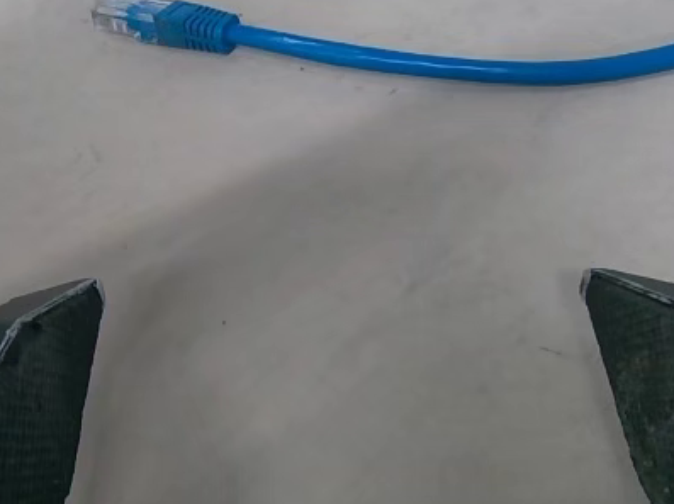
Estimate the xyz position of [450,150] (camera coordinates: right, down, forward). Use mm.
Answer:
(22, -20, 135)

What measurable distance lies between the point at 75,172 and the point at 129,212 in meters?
0.018

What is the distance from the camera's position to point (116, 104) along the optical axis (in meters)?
0.149

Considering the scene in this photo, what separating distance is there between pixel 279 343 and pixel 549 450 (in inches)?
1.67

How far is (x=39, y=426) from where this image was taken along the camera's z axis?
74mm

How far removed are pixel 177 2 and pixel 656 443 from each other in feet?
0.464

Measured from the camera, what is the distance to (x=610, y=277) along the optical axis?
9.7 cm

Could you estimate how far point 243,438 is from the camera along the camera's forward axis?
9.8 centimetres

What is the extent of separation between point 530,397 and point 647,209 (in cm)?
4.5

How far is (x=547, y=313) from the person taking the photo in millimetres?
110

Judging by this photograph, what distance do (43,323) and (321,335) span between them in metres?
0.046

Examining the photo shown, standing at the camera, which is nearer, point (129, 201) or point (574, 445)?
point (574, 445)

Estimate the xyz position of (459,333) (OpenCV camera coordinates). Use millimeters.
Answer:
(19, 13, 109)

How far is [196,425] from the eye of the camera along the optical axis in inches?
3.93

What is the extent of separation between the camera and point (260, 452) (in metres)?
0.097

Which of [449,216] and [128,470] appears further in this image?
[449,216]

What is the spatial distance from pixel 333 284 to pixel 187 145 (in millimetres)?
48

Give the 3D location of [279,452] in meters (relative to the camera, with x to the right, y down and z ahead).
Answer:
(-0.008, 0.029, 0.097)

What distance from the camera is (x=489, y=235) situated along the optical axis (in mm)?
121

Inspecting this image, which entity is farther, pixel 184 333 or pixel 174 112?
pixel 174 112

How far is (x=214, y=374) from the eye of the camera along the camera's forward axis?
105 mm
